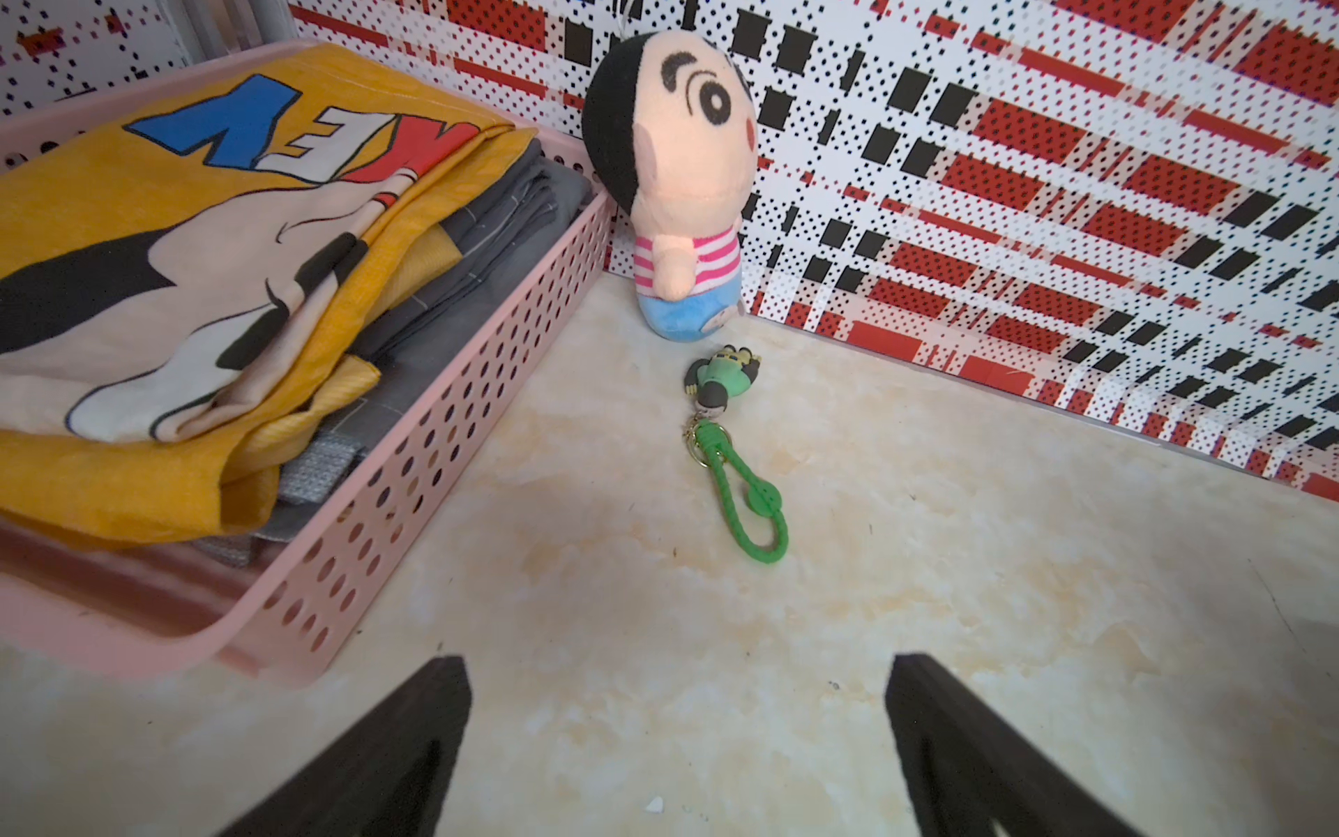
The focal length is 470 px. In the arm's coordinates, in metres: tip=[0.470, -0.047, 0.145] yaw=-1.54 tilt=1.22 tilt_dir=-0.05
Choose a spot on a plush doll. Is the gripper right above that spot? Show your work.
Plush doll: pixel (667, 117)
Where the gripper would land: (602, 775)
Gap right in the picture: about -0.011 m (as if seen from straight overhead; perspective puts the point's pixel right of the landing spot)
Gap up in the picture: about 0.242 m
Picture right, in the arm's axes = (cos(yaw), sin(yaw)) = (cos(-1.54), sin(-1.54)) = (0.031, -1.000)
Picture up, in the arm's axes = (-sin(yaw), cos(yaw)) = (1.000, 0.031)
Move = gap right * picture right + gap up * picture up = -0.011 * (0.031, -1.000) + 0.242 * (1.000, 0.031) = (0.242, 0.019) m
Goal = tip + move = (0.470, -0.047) + (0.242, 0.019) = (0.712, -0.028) m
Distance to move = sqrt(0.242^2 + 0.019^2) = 0.243 m
Lined up (within 0.02 m)? 0.243 >= 0.02, so no
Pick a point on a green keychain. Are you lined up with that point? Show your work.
Green keychain: pixel (722, 376)
Where the gripper would land: (602, 775)
Gap right in the picture: about 0.056 m
Gap up in the picture: about 0.206 m
Picture right, in the arm's axes = (cos(yaw), sin(yaw)) = (cos(-1.54), sin(-1.54)) = (0.031, -1.000)
Picture up, in the arm's axes = (-sin(yaw), cos(yaw)) = (1.000, 0.031)
Move = gap right * picture right + gap up * picture up = 0.056 * (0.031, -1.000) + 0.206 * (1.000, 0.031) = (0.208, -0.050) m
Goal = tip + move = (0.470, -0.047) + (0.208, -0.050) = (0.678, -0.097) m
Distance to move = sqrt(0.208^2 + (-0.050)^2) = 0.214 m
Lined up (within 0.02 m)? 0.214 >= 0.02, so no
